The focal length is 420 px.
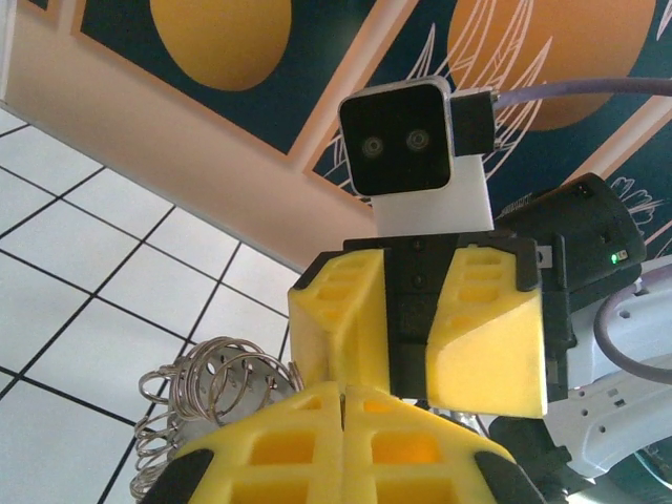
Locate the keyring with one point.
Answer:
(205,394)

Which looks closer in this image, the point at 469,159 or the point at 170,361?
the point at 469,159

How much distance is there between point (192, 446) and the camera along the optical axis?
66mm

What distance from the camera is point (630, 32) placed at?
0.479 metres

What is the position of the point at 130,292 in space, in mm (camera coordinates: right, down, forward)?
(-210, 39, 427)

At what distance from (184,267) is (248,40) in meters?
0.296

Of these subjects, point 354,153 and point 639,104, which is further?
point 639,104

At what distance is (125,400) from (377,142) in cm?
31.4

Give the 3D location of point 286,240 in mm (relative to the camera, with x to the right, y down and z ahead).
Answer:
(-78, -22, 675)

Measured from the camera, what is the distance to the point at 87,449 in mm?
309

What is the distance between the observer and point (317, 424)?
0.072 m

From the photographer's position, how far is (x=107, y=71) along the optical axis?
1.828 feet

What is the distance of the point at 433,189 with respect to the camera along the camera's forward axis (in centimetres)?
17.0

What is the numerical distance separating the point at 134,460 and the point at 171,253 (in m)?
0.242

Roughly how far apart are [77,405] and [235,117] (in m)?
0.405

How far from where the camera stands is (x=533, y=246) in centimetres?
13.5

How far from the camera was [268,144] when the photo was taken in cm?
59.4

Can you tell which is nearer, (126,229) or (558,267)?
(558,267)
